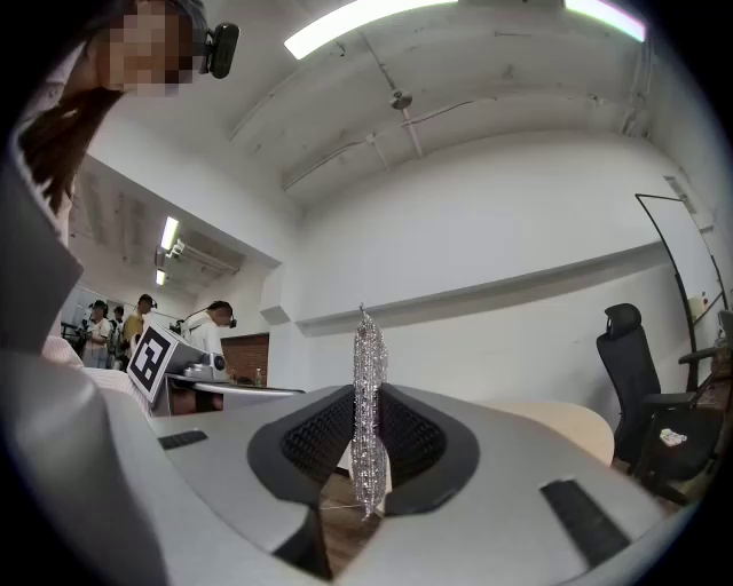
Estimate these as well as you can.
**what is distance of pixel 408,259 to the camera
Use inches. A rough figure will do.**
About 51 in

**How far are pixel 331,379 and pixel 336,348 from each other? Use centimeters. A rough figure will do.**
About 28 cm

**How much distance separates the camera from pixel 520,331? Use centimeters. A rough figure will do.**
About 89 cm

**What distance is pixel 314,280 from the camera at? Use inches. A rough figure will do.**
About 67 in

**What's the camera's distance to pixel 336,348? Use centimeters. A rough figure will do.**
About 153 cm

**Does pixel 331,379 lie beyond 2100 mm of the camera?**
No

